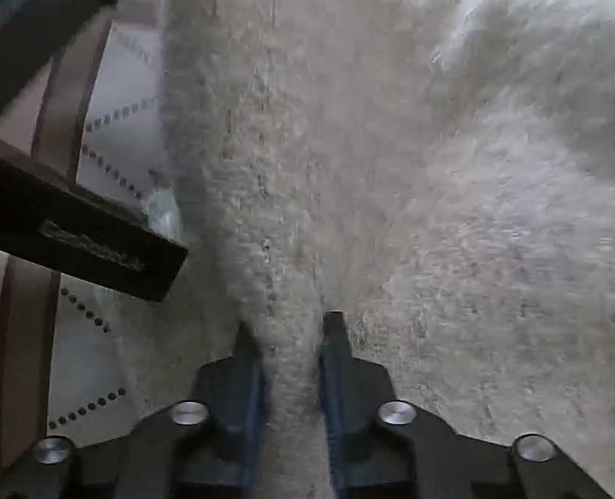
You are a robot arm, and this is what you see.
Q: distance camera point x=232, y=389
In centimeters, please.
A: 8.8 cm.
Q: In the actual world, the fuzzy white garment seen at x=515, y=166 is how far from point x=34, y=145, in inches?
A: 8.2 in.
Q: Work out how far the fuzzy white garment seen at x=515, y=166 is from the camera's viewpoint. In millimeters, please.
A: 166 mm.
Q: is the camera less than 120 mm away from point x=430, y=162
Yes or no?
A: No.
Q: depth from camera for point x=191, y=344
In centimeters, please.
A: 14.6 cm.
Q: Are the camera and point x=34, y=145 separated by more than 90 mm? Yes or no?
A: Yes.
